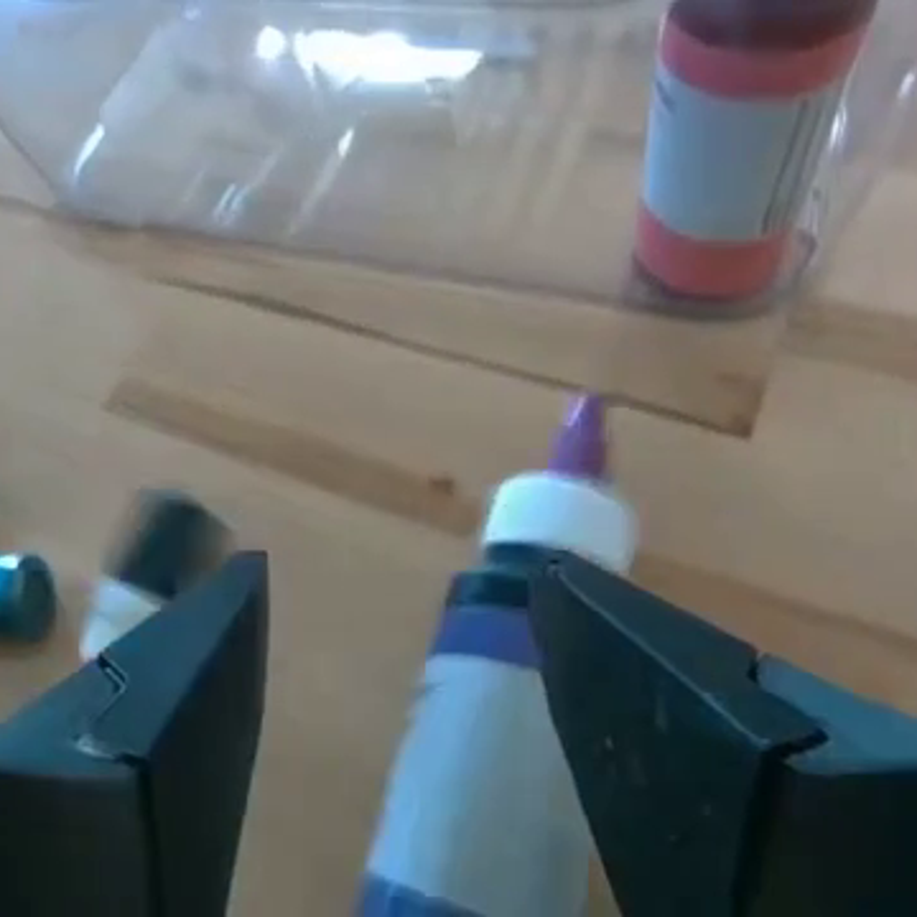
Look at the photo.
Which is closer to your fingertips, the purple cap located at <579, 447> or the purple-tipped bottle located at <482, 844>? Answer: The purple-tipped bottle.
